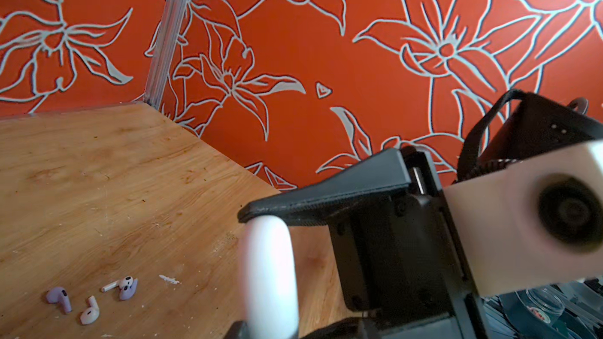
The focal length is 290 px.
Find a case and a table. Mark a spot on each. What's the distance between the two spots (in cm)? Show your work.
Case: pixel (268, 279), depth: about 9.5 cm
Table: pixel (14, 198), depth: about 39.8 cm
Gap across the image: about 38.4 cm
Depth gap = 39.8 - 9.5 = 30.3 cm
Distance = sqrt(gap across the image^2 + depth gap^2) = sqrt(38.4^2 + 30.3^2) = 48.9 cm
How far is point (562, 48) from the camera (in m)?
0.571
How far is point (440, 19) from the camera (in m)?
0.615
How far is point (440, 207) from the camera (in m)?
0.146
